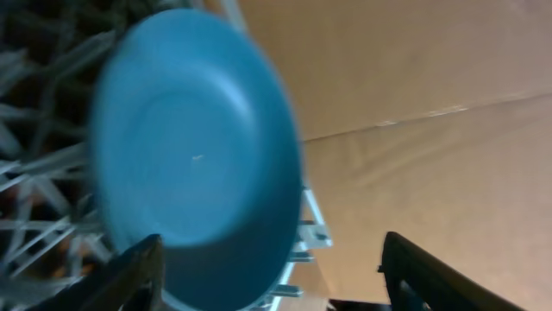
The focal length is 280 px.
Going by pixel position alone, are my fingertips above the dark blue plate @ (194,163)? no
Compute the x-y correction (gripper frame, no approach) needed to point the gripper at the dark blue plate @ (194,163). left 6.6 cm, down 3.2 cm
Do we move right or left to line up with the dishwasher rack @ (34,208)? left
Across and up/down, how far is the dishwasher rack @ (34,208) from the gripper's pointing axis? left 17.0 cm, down 4.6 cm
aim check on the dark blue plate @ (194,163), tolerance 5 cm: no
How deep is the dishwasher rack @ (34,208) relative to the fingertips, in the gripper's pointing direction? 9.1 cm
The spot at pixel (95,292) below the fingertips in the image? yes
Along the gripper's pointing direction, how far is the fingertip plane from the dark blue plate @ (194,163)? 13.4 cm
